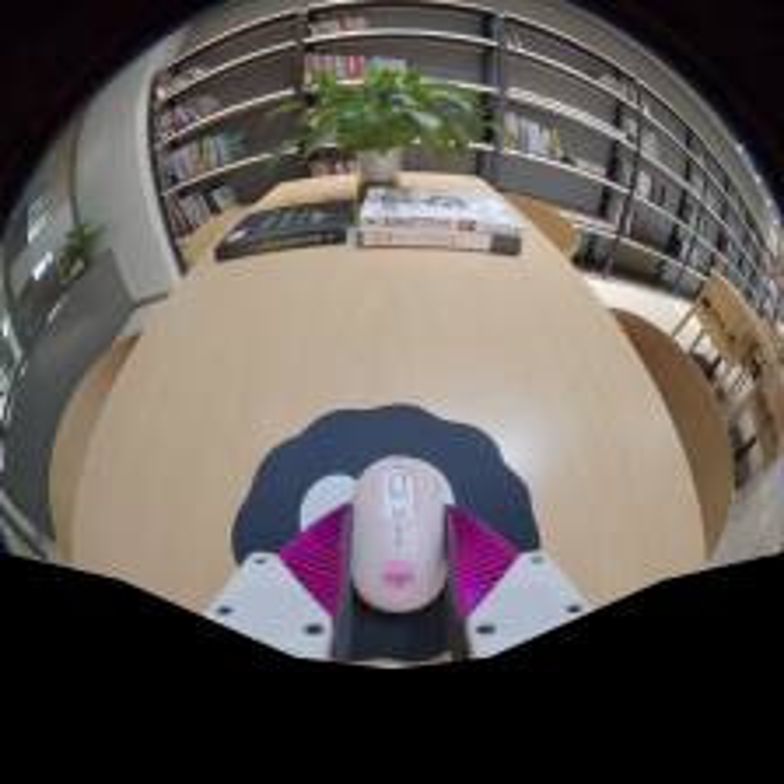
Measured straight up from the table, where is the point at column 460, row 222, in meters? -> 0.047
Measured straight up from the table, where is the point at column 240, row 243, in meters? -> 0.026
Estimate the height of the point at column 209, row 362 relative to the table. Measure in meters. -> 0.000
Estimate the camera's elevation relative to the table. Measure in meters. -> 0.213
